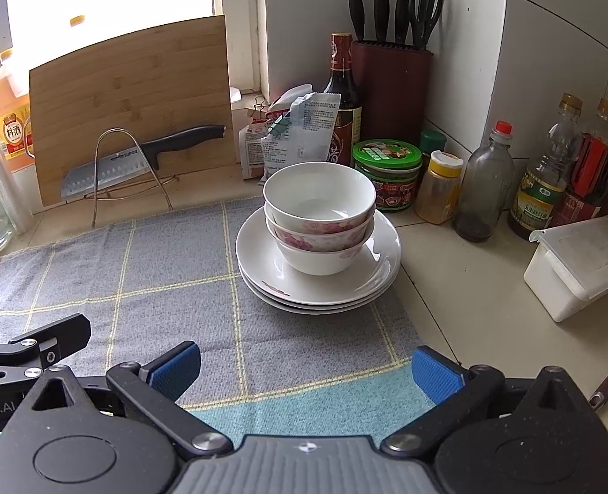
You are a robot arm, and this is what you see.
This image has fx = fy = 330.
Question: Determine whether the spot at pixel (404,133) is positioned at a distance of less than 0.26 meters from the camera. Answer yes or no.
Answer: No

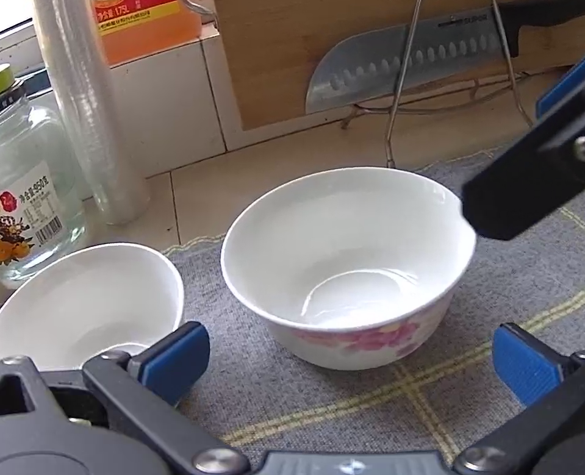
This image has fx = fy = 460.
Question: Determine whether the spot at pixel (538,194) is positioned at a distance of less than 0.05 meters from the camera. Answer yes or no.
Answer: No

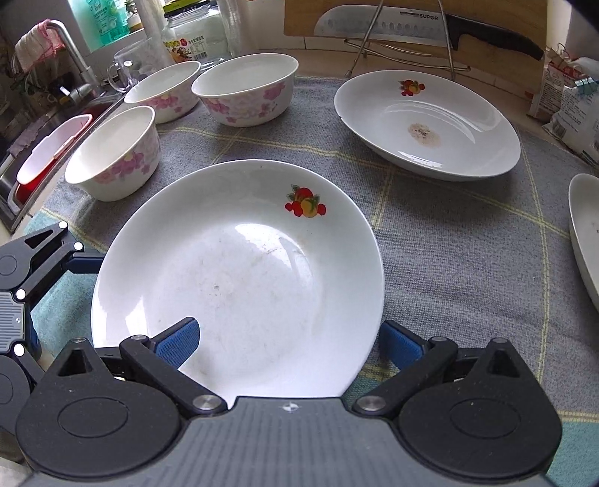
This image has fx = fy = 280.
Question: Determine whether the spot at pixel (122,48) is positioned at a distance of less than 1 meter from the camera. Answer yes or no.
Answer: Yes

